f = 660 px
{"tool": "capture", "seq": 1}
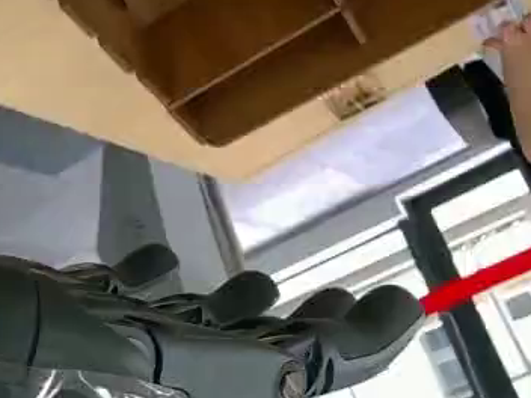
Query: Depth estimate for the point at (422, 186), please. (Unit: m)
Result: 3.60 metres
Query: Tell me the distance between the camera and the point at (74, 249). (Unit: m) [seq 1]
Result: 2.91 metres
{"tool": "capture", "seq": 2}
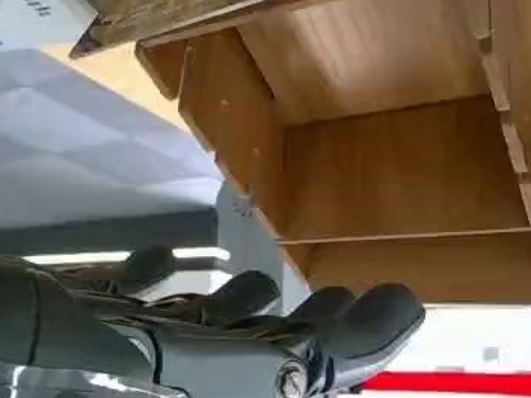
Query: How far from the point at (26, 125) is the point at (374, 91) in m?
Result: 2.55 metres
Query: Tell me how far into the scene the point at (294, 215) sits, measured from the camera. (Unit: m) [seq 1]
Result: 3.62 metres
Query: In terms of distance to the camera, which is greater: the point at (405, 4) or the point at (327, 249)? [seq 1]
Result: The point at (327, 249)
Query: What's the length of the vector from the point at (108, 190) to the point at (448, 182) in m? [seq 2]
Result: 3.25 metres
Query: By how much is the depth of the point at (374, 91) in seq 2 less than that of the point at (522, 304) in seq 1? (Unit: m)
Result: 3.31 metres
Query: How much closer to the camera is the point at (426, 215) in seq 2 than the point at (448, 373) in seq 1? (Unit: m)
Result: 3.37 metres
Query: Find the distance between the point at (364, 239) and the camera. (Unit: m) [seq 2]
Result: 0.25 metres
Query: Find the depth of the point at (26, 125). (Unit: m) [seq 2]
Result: 2.59 metres
